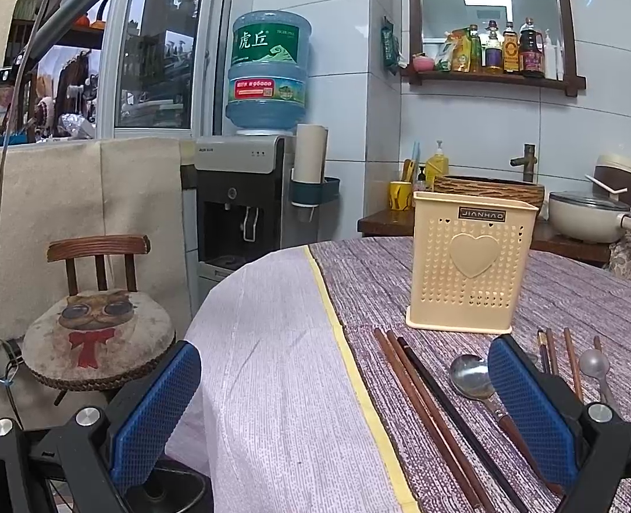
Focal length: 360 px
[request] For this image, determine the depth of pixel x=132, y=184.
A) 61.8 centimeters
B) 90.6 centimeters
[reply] B) 90.6 centimeters
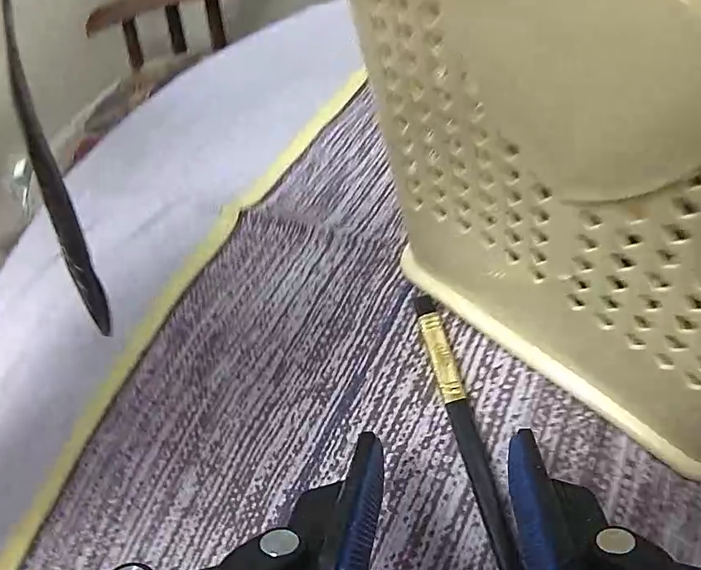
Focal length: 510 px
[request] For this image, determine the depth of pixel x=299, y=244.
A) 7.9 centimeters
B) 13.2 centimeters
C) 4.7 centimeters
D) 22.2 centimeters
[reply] D) 22.2 centimeters
